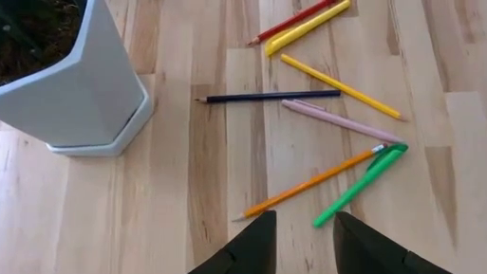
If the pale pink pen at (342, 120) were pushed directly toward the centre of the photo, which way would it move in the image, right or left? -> left
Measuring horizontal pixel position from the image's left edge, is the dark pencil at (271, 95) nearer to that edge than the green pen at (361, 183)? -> yes
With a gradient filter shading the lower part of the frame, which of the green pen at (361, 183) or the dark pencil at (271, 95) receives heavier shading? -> the green pen
